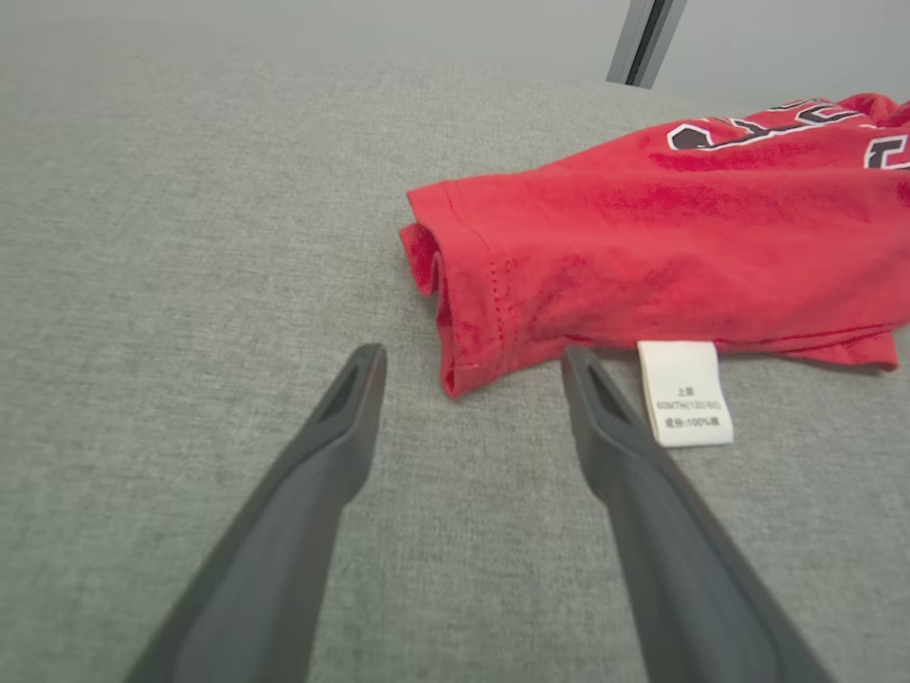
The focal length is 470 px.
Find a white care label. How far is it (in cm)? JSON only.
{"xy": [684, 392], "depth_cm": 14.0}
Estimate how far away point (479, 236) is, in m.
0.136
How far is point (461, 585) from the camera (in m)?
0.106
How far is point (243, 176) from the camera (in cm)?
18.9
